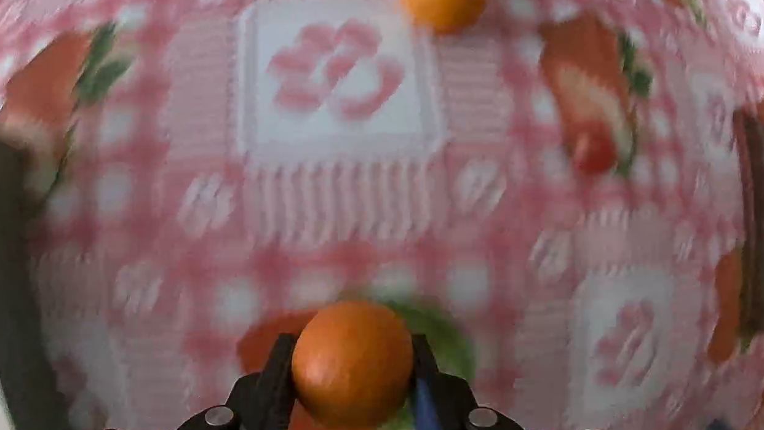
Q: If the red cherry tomato near x=595, y=155 were shoved straight toward the orange fruit near x=352, y=355, which way would it slide in the camera's view, right or left?
A: left
Q: To increase the gap between the red cherry tomato near x=595, y=155 and the orange fruit near x=352, y=355 by moving only the red cherry tomato near x=595, y=155, do I sweep it right or left in the image?
A: right
Q: Suppose we store range-from-camera for the orange fruit near x=352, y=355 and the red cherry tomato near x=595, y=155. Which gets the minimum of the two ranges, the orange fruit near x=352, y=355 or the red cherry tomato near x=595, y=155?
A: the orange fruit
